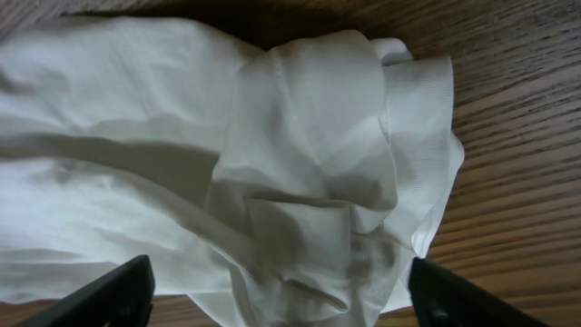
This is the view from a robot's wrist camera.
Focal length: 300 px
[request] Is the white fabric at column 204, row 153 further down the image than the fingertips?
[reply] no
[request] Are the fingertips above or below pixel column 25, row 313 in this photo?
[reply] above
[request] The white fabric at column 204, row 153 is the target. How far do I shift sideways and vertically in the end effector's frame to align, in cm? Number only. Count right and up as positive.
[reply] [-3.7, 2.0]
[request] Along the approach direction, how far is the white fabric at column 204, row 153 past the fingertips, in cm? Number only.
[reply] 4.9
